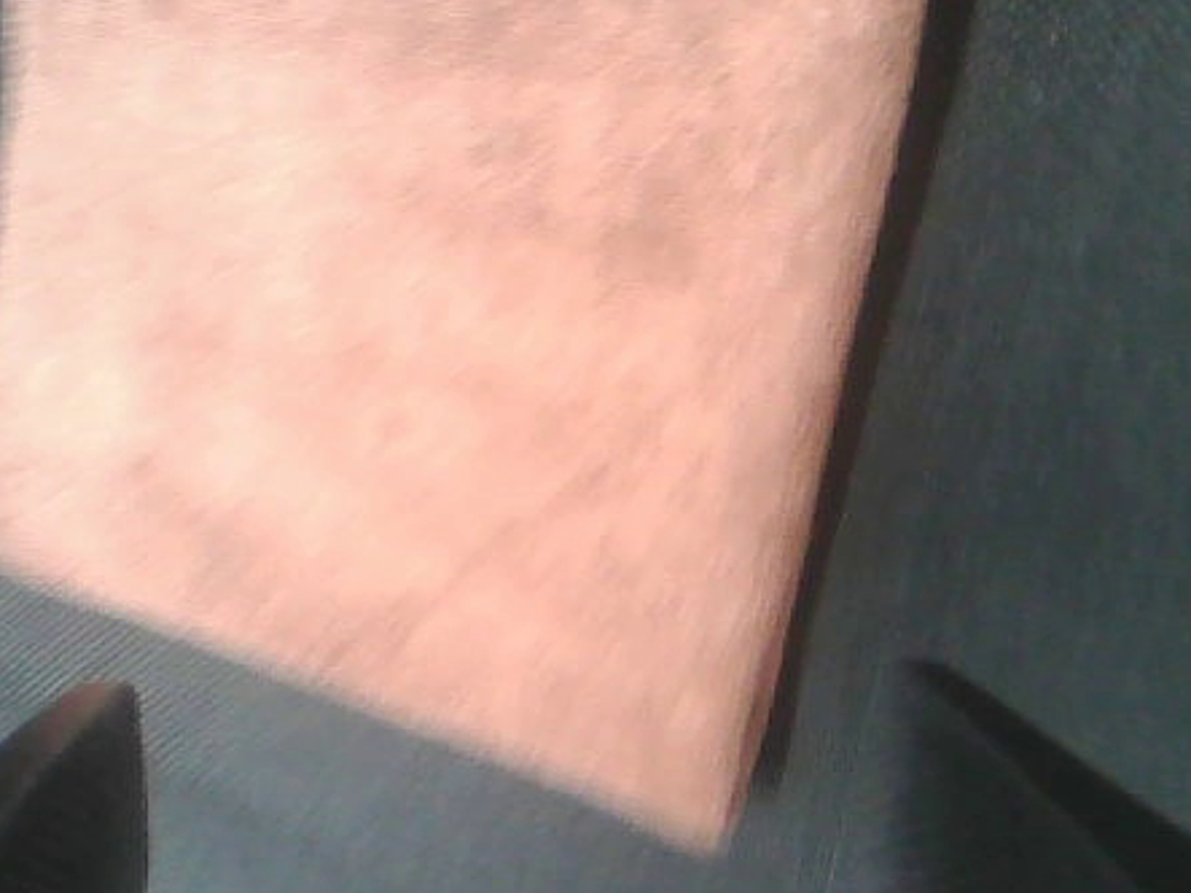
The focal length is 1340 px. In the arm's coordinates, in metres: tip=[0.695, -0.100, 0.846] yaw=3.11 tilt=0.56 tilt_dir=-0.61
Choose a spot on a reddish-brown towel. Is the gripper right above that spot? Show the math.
Reddish-brown towel: at (442, 162)
Spot straight below the gripper: (753, 599)
Error right in the image ≈ -0.054 m
Error up in the image ≈ 0.067 m
Image right, in the arm's axes = (cos(yaw), sin(yaw)) = (cos(3.11), sin(3.11)) = (-1.000, 0.032)
Image up, in the arm's axes = (-sin(yaw), cos(yaw)) = (-0.032, -1.000)
Move = error right * image right + error up * image up = -0.054 * (-1.000, 0.032) + 0.067 * (-0.032, -1.000) = (0.052, -0.069) m
New position = tip + move = (0.695, -0.100) + (0.052, -0.069) = (0.747, -0.169) m
Distance to move = sqrt(0.052^2 + (-0.069)^2) = 0.086 m
Lined up (within 0.02 m)? 0.086 >= 0.02, so no
